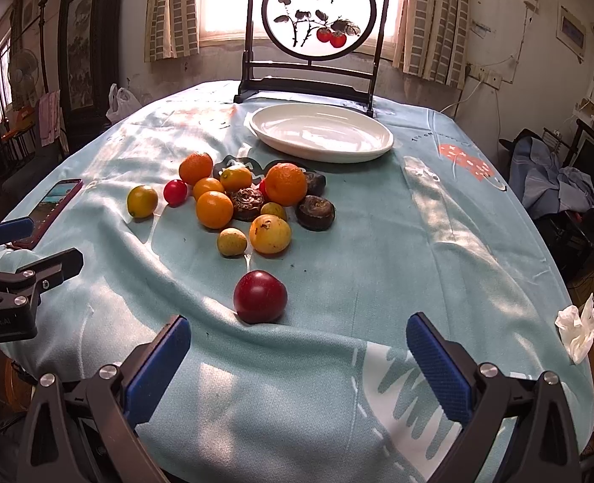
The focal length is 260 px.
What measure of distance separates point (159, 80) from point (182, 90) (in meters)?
0.194

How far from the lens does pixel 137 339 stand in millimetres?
158

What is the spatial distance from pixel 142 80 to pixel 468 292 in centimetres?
185.1

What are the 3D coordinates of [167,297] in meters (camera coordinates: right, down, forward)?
(-0.106, 0.046, 0.190)

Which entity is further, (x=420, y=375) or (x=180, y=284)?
(x=180, y=284)

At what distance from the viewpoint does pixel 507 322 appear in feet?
0.606

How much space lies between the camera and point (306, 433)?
0.401 ft

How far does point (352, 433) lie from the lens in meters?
0.123

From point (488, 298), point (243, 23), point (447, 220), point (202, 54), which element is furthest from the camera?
point (202, 54)

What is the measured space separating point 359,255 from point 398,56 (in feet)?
3.609

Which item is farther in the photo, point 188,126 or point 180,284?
point 188,126

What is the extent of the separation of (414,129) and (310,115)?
9.92 inches

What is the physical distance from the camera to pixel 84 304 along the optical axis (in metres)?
0.167

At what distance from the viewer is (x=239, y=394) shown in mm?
139

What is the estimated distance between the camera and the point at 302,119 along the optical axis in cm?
49.7

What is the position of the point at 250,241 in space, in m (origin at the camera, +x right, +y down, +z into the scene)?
(-0.043, 0.000, 0.242)

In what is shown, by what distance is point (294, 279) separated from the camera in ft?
0.733
